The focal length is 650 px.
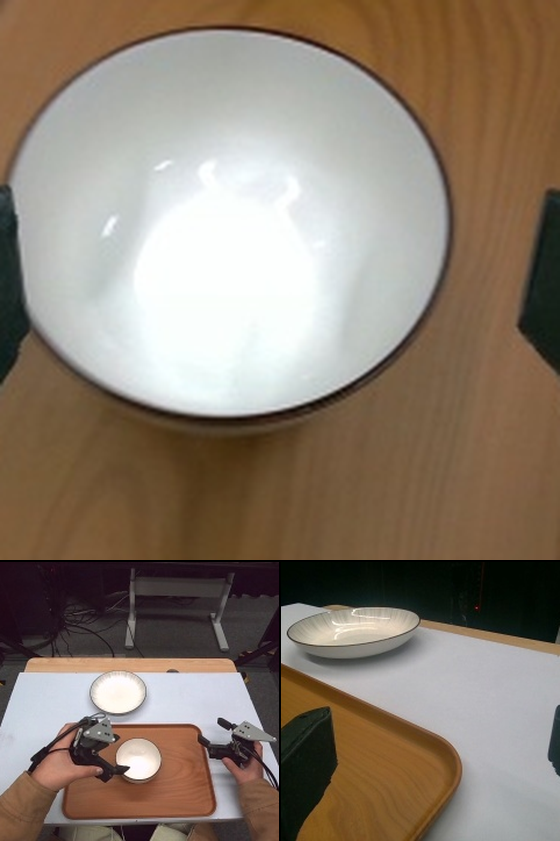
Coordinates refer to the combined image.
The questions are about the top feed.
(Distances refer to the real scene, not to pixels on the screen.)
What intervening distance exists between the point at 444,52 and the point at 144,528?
216 mm

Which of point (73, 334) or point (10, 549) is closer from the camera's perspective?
point (73, 334)

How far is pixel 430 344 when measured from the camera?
0.221 m

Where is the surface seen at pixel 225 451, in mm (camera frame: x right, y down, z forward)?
(-17, 53, 201)

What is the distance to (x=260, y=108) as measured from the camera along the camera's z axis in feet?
0.640

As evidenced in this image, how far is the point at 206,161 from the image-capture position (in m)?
0.201

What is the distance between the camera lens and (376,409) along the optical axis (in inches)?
8.29

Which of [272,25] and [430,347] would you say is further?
[272,25]

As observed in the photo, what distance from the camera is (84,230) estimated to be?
7.21 inches

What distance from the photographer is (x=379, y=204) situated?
187mm

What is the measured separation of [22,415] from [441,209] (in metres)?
0.141

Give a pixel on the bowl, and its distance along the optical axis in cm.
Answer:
(230, 219), 20.3 cm

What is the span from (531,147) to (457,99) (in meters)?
0.034

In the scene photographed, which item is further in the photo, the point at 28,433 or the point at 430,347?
the point at 430,347

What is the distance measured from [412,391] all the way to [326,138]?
8.6 centimetres

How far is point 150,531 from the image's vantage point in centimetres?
19.1

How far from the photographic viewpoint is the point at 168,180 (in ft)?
0.649

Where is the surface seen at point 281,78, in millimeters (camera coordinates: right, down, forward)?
(0, -60, 190)
